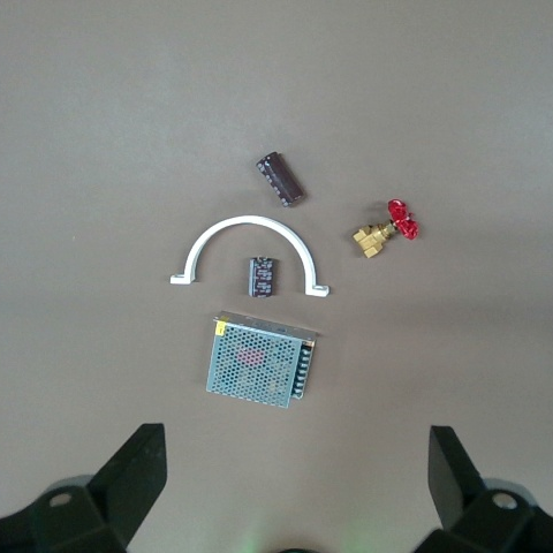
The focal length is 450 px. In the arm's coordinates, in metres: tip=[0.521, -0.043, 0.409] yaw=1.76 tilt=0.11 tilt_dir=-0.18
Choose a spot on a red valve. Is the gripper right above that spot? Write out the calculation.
Red valve: pixel (402, 219)
Where the gripper would land: (329, 268)
Offset right in the image ≈ 0.086 m
Offset up in the image ≈ 0.063 m
Image right, in the arm's axes = (cos(yaw), sin(yaw)) = (cos(1.76), sin(1.76)) = (-0.188, 0.982)
Image up, in the arm's axes = (-sin(yaw), cos(yaw)) = (-0.982, -0.188)
Move = offset right × image right + offset up × image up = 0.086 × (-0.188, 0.982) + 0.063 × (-0.982, -0.188) = (-0.078, 0.073) m
New position = tip + move = (0.521, -0.043) + (-0.078, 0.073) = (0.443, 0.030) m
Distance to move = √((-0.078)² + 0.073²) = 0.107 m
Lined up (within 0.02 m)? 0.107 ≥ 0.02, so no
